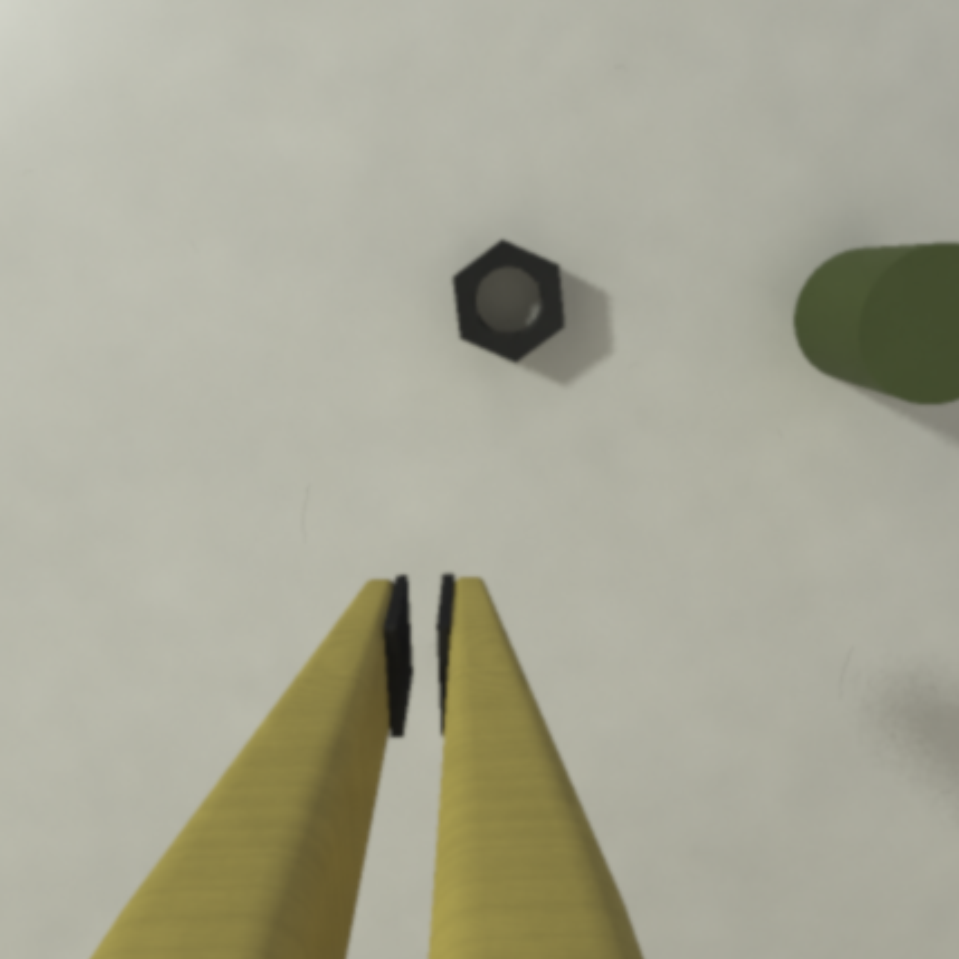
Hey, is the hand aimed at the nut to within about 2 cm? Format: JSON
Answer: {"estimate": false}
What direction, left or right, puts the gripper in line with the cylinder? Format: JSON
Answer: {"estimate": "right"}
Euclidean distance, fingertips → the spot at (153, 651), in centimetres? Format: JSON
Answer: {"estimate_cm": 19.3}
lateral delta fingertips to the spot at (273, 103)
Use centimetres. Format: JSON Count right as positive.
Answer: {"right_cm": -5.4}
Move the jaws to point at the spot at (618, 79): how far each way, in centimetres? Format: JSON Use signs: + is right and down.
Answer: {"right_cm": 5.1, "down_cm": -10.6}
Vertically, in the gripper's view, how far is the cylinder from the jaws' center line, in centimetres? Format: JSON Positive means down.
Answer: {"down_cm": -3.8}
